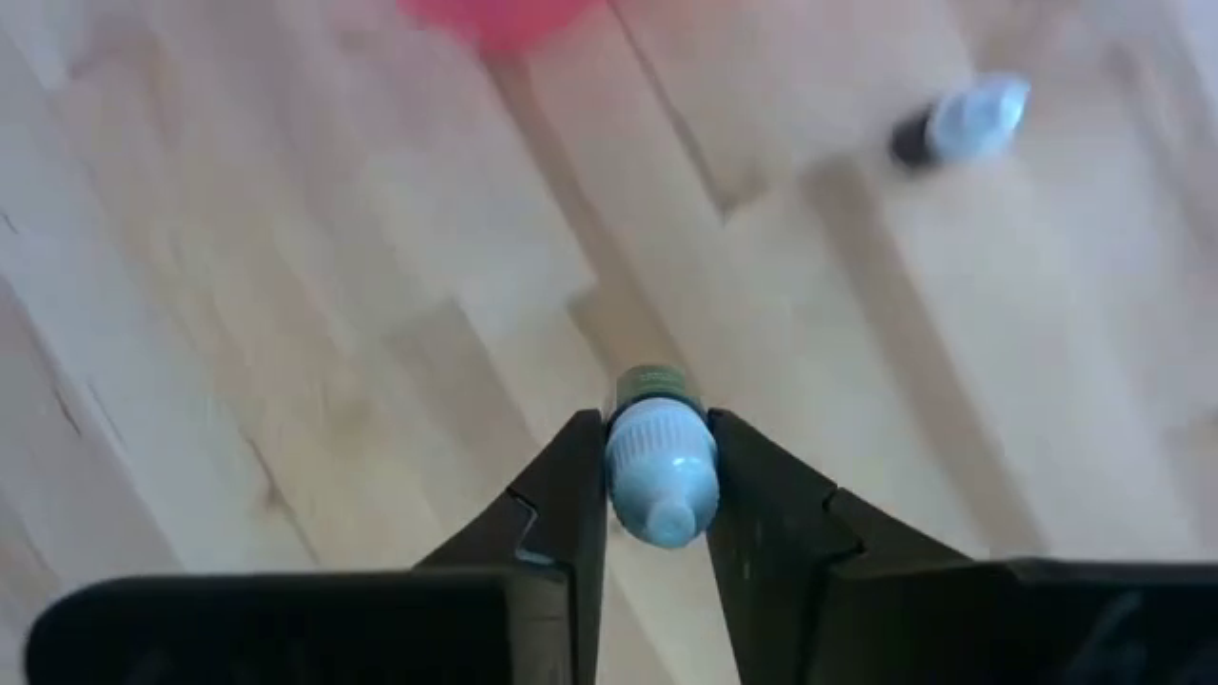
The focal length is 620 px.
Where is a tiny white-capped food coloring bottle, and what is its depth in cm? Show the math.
Location: (663, 467)
Edge pixels: (606, 455), (718, 455)
Span in pixels = 718 - 606 = 112 px
Real span ≈ 1.6 cm
Distance from the camera = focal length * real span / span in pixels = 620 * 1.6 / 112 = 8.9 cm
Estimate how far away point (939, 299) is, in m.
0.20
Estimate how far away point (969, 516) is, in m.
0.20
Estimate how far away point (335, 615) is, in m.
0.03
